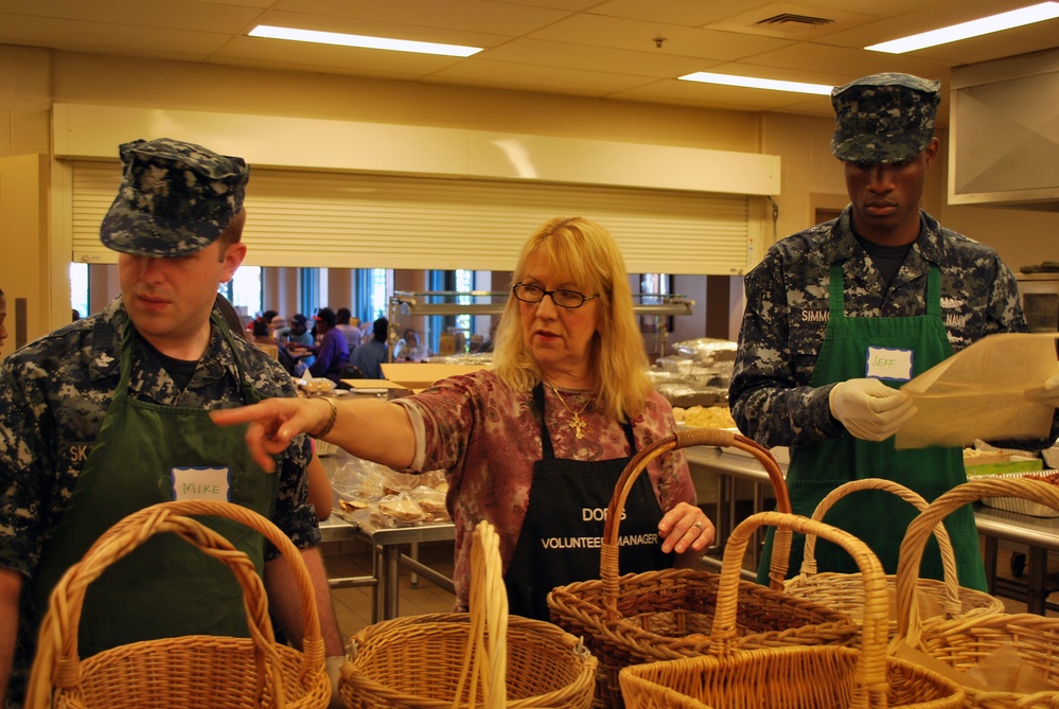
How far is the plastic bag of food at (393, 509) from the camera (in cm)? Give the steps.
Opposite edges: (369, 514), (423, 509)
Actual size ~ 16.1 cm
Size in pixels = sqrt((423 - 369)**2 + (514 - 509)**2) = 54 px
Focal length ~ 1020 px
Distance from the camera = focal length * actual size / size in pixels = 1020 * 16.1 / 54 = 304.1 cm
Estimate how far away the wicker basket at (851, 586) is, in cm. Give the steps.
Opposite edges: (812, 518), (1003, 605)
Actual size ~ 37.6 cm
Size in pixels = sqrt((1003 - 812)**2 + (605 - 518)**2) = 210 px
Distance from the camera = focal length * actual size / size in pixels = 1020 * 37.6 / 210 = 182.6 cm
